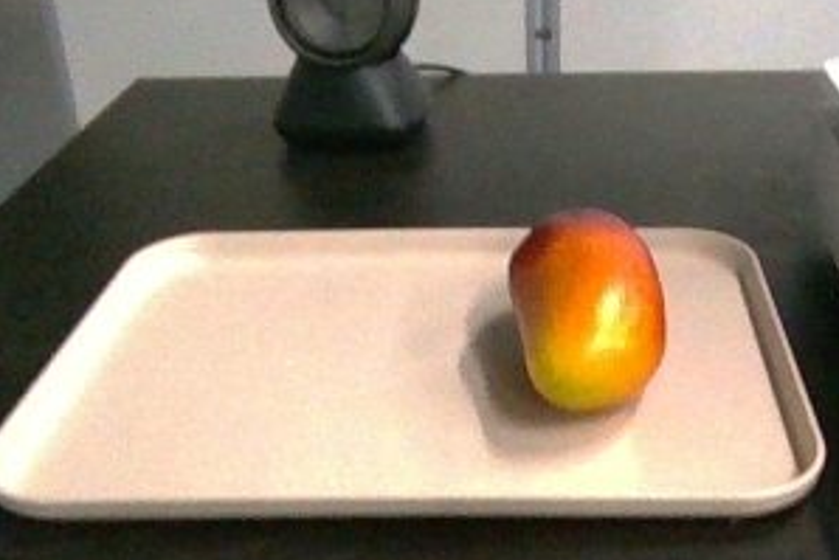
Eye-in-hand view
the mango @ (589, 310) how wide
Answer:
5.6 centimeters
Give the depth of the round black scanner @ (342, 26) relative to the camera.
Answer:
69.7 centimeters
Give an estimate of the distance between the round black scanner @ (342, 26) and the mango @ (589, 310).
Answer:
36.7 centimeters
For this image, determine the depth of the beige tray @ (282, 406).
Answer:
45.3 centimeters
